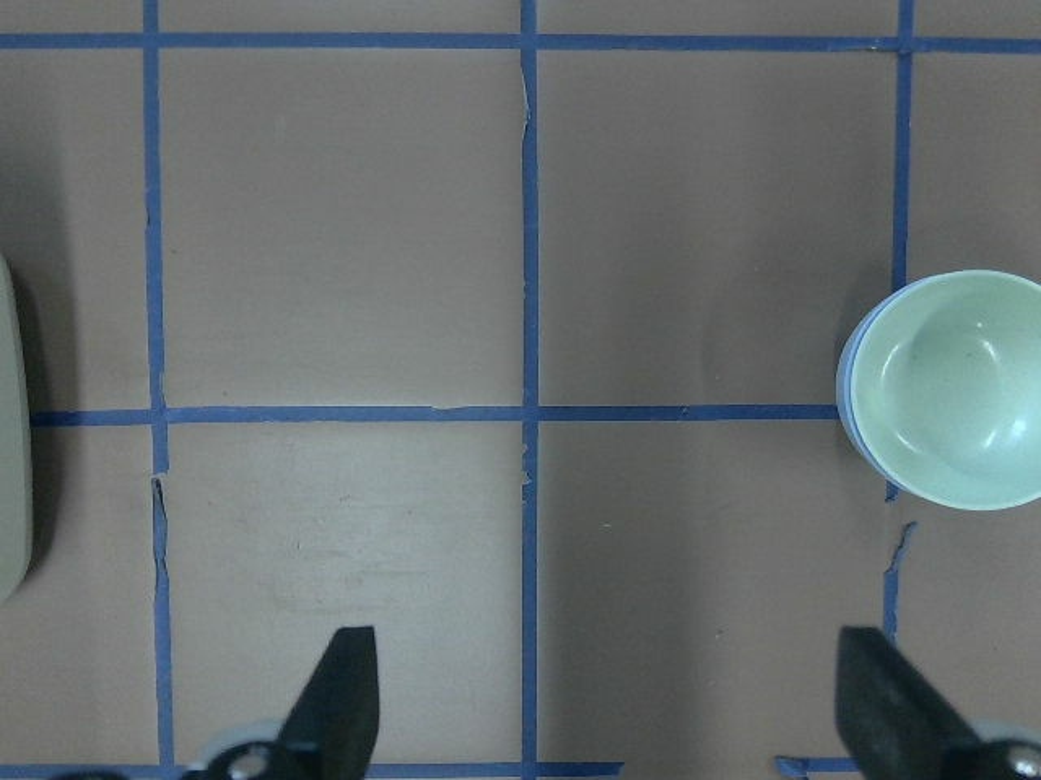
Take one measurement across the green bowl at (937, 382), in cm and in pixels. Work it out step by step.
Real size ~ 13.2 cm
Edges: (938, 277), (938, 502)
Size in pixels = 502 - 277 = 225 px
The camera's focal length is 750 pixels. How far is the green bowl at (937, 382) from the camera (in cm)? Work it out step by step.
Depth = focal length * real size / size in pixels = 750 * 13.2 / 225 = 44.0 cm
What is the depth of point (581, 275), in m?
0.493
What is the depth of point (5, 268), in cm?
47.0
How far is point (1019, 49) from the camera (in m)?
0.486
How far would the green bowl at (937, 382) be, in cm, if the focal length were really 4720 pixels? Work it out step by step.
Depth = focal length * real size / size in pixels = 4720 * 13.2 / 225 = 276.9 cm
